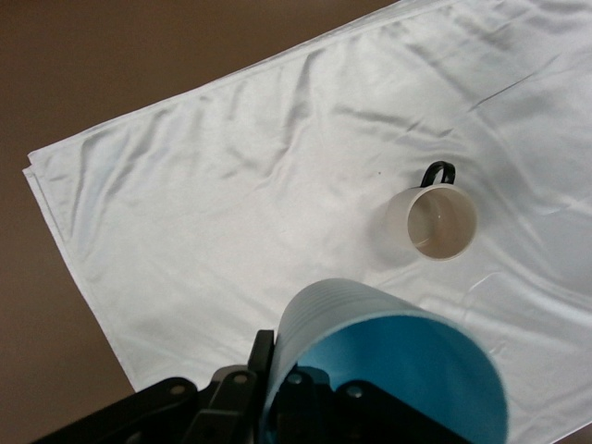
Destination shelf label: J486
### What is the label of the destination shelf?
J486

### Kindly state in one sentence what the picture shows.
The picture shows a black gripper at the rim of a large cup with a blue interior, above a white cloth on which a white mug with a black handle rests.

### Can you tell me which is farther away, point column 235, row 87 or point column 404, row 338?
Point column 235, row 87.

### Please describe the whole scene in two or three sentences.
A wrinkled white cloth is spread over a brown surface, and a white mug with a black handle rests on it. In the foreground, black gripper fingers are at the rim of a larger cup with a pale exterior and a blue interior.

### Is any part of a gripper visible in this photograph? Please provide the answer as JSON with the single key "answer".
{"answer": "yes"}

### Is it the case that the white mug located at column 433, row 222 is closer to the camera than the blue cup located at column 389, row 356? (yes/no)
No.

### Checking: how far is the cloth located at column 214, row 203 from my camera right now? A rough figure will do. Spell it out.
Nineteen inches.

